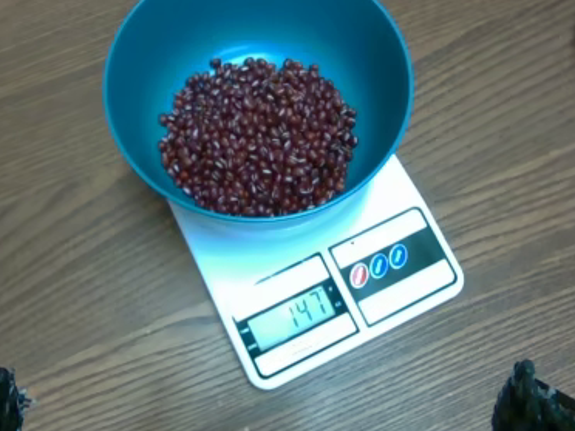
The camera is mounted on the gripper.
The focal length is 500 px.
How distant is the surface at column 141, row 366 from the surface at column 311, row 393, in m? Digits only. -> 0.110
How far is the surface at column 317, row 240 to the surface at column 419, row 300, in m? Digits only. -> 0.075
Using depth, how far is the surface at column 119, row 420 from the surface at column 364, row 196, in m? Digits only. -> 0.211
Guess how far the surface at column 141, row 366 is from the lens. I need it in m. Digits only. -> 0.317
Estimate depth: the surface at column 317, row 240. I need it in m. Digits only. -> 0.327
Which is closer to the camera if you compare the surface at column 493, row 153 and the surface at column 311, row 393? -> surface at column 311, row 393
